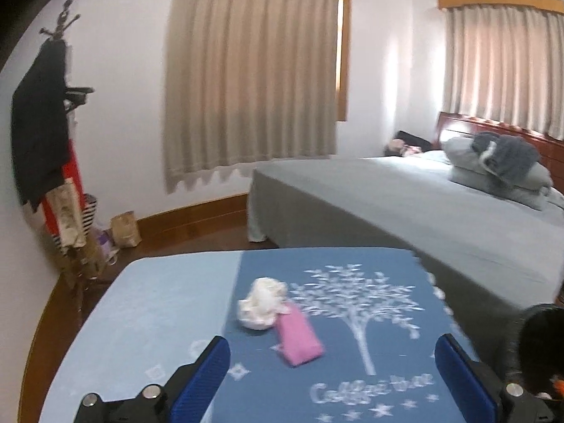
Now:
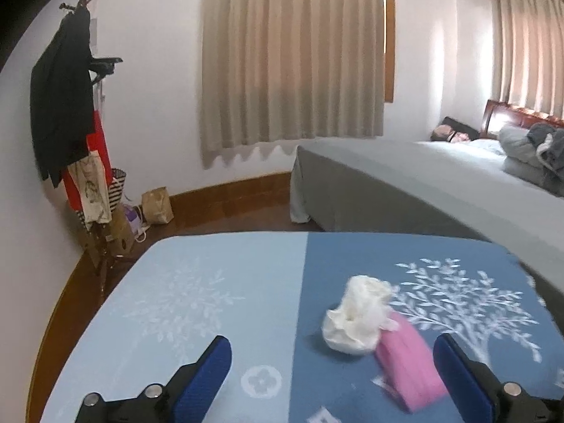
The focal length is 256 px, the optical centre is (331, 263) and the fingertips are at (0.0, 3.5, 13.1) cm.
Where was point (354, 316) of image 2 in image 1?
[256, 304]
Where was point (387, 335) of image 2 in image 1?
[281, 316]
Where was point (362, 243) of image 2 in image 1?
[282, 256]
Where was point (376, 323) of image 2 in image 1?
[269, 307]
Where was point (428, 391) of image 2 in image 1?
[304, 352]
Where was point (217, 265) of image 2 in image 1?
[176, 278]
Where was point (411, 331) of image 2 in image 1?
[298, 313]
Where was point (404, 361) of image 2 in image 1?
[290, 333]
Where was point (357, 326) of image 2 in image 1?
[257, 310]
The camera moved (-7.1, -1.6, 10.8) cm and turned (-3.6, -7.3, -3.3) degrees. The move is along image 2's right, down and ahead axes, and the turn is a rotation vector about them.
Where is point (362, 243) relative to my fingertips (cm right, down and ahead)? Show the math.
In image 1: (282, 256)
Lens distortion: small
Without the rotation = (282, 256) rotated by (3.6, 7.3, 3.3) degrees = (316, 238)
Shift in x = 316 - 362 = -46 px
Pixels from centre = 316 - 331 = -15 px
Depth = (focal length * move right - pixels from centre * move ahead) / shift = (256 * (-7.1) - (-15) * 10.8) / (-46) = (-1817.6 - (-162)) / (-46) = -1655.6 / (-46) = 36.0 cm
Right of the camera = (x - centre x) * depth / focal length = (362 - 331) * 36.0 / 256 = 4.4 cm
Down from the camera = (y - centre y) * depth / focal length = (243 - 263) * 36.0 / 256 = -2.8 cm
From the fingertips = (right, down, depth) - fingertips = (4.4, -2.8, 36.0) - (0.0, 3.5, 13.1) = (4.4, -6.3, 22.9) cm
Between the fingers? no
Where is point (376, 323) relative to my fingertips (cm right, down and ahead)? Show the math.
In image 1: (269, 307)
Lens distortion: small
Without the rotation = (269, 307) rotated by (3.6, 7.3, 3.3) degrees = (301, 287)
Shift in x = 301 - 376 = -75 px
Pixels from centre = 301 - 331 = -30 px
Depth = (focal length * move right - pixels from centre * move ahead) / shift = (256 * (-7.1) - (-30) * 10.8) / (-75) = (-1817.6 - (-324)) / (-75) = -1493.6 / (-75) = 19.9 cm
Right of the camera = (x - centre x) * depth / focal length = (376 - 331) * 19.9 / 256 = 3.5 cm
Down from the camera = (y - centre y) * depth / focal length = (323 - 263) * 19.9 / 256 = 4.7 cm
From the fingertips = (right, down, depth) - fingertips = (3.5, 4.7, 19.9) - (0.0, 3.5, 13.1) = (3.5, 1.2, 6.8) cm
Between the fingers? no
